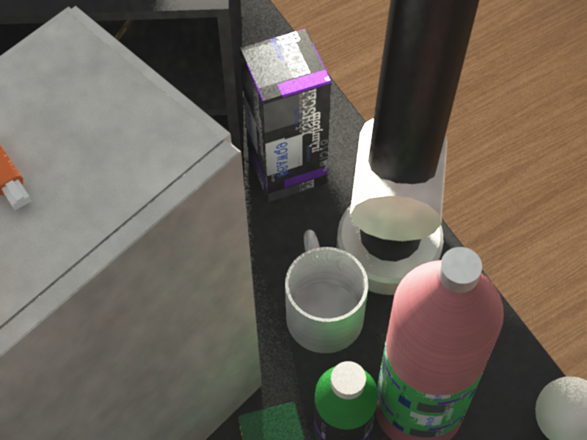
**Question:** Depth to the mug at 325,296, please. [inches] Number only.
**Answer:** 43.0

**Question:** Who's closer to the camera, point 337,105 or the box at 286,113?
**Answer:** box at 286,113

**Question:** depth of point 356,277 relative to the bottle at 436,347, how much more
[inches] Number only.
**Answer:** 9.6

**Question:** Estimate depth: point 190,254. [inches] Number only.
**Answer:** 28.2

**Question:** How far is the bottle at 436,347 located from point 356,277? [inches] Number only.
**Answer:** 9.9

